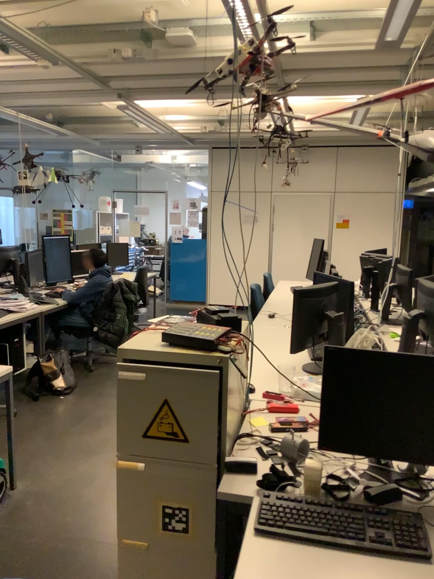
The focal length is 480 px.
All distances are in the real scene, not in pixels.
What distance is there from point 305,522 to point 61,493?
1.88m

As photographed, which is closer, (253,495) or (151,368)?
(253,495)

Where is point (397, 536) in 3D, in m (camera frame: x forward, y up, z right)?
(1.26, -0.67, 0.48)

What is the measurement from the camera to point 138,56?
393 centimetres

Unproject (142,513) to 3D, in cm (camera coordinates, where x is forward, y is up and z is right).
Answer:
(174, -84, -27)

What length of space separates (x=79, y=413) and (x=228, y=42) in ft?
10.3

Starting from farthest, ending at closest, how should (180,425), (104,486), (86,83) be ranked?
(86,83)
(104,486)
(180,425)

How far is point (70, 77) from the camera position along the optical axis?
426 centimetres

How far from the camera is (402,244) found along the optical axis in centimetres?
376

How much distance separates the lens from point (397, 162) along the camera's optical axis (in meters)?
3.36

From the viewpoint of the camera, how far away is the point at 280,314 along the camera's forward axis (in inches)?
102

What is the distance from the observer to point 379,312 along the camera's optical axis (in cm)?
409

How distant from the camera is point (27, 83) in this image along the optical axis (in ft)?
14.5

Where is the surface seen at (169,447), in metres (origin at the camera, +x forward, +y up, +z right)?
(1.67, -0.57, -0.16)

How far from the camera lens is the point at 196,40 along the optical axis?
373 centimetres

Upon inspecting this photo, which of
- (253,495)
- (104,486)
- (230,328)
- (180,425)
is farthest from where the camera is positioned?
(104,486)

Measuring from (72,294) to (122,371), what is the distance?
3367 mm

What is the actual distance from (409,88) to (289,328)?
1.30m

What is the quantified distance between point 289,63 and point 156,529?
330 centimetres

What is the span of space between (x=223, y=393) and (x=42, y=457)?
1.97m

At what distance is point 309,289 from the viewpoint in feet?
8.79

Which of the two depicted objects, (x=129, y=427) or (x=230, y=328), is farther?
(x=230, y=328)
